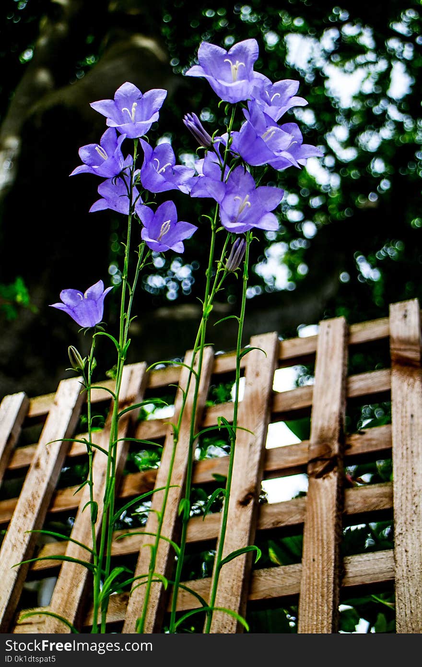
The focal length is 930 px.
The narrow green leaf seen at (59, 558) lies at roughly 91.6 cm from the camera.
The green stem seen at (234, 437) is at a depth of 95.2 cm.
The real-world width of the vertical wooden slat seen at (324, 485) is close to 4.5 cm.
